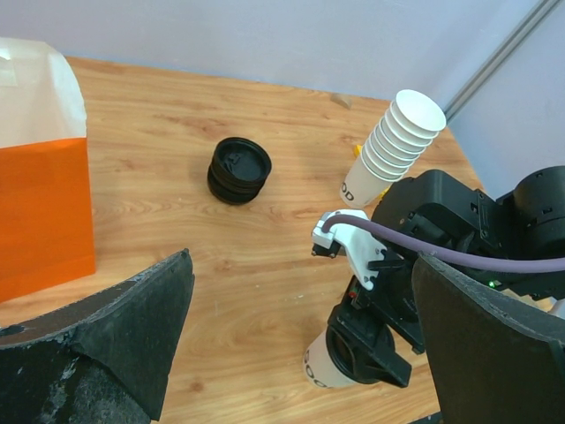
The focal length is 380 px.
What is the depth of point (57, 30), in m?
0.631
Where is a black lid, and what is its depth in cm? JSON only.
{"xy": [240, 161], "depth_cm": 61.0}
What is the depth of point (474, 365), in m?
0.096
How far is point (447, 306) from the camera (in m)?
0.114
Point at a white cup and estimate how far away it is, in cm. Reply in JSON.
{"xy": [363, 185], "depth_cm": 68.4}
